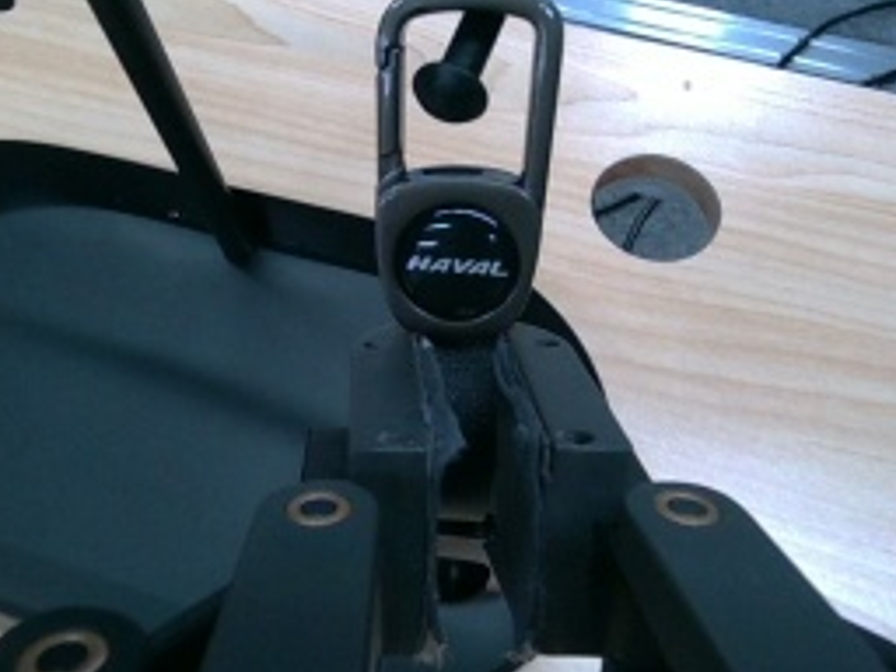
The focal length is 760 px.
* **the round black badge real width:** 0.6 in.
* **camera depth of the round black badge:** 3.9 in.
